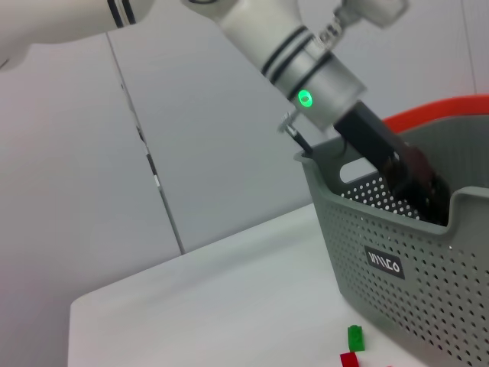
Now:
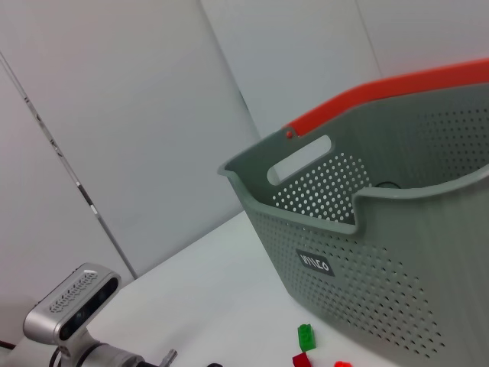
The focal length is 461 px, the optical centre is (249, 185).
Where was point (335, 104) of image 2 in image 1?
[421, 113]
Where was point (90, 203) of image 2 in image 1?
[154, 173]
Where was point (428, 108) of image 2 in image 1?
out of view
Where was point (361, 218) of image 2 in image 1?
[455, 219]
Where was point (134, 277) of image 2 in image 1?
[182, 252]
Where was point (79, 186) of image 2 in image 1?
[148, 155]
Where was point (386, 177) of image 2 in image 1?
hidden
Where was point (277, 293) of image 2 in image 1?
[328, 292]
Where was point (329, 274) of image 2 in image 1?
[398, 276]
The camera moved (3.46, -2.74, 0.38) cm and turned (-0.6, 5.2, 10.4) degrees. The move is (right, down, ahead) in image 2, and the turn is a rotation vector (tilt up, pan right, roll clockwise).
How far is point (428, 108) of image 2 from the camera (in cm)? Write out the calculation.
Same point in image 1: out of view, so can't triangulate
Depth ≈ 56.4 cm
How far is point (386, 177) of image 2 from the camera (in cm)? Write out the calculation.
Same point in image 1: hidden, so can't triangulate
Depth ≈ 66.6 cm
